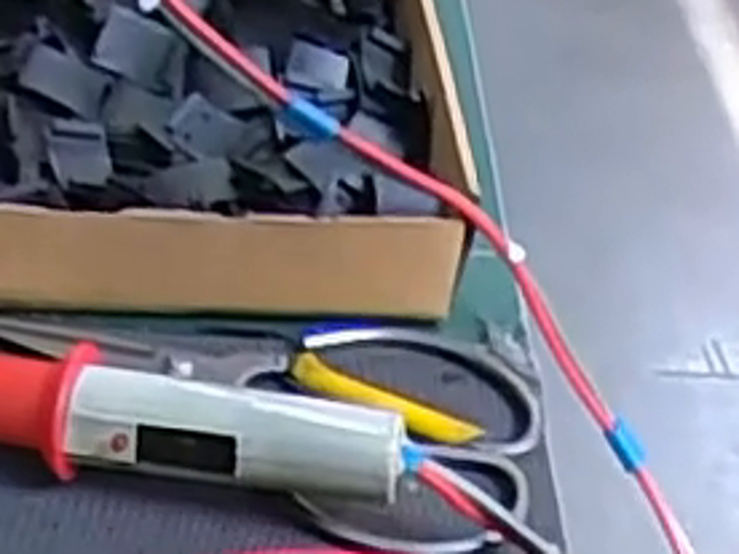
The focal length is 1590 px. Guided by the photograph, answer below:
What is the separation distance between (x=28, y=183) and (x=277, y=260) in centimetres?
10.2

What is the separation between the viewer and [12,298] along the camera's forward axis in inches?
22.40

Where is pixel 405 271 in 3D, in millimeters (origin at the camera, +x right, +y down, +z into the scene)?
(13, -2, 578)

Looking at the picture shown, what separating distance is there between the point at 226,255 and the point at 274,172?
5.2 centimetres

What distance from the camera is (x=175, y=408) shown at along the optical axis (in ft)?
1.625

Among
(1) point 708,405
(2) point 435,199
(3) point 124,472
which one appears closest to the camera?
(3) point 124,472

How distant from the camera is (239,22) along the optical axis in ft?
2.186

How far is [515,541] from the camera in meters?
0.506

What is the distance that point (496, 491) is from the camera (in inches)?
20.48

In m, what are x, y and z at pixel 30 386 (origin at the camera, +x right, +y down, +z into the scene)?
(-0.110, 0.036, 0.511)

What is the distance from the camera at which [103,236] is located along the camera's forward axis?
547 mm

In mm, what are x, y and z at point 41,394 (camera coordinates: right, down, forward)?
(-106, 38, 510)

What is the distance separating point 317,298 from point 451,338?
0.052 metres

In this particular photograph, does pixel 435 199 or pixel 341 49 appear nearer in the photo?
pixel 435 199

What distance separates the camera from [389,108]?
0.638 meters

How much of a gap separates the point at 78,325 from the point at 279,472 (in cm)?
12.3

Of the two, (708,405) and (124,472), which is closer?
(124,472)

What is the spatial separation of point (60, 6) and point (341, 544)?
282mm

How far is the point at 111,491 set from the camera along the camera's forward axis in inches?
19.95

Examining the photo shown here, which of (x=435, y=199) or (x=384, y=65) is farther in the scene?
(x=384, y=65)

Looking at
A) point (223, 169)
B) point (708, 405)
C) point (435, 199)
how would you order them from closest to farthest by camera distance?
point (435, 199) → point (223, 169) → point (708, 405)

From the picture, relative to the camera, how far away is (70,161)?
1.998 feet

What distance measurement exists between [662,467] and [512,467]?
44.27 inches
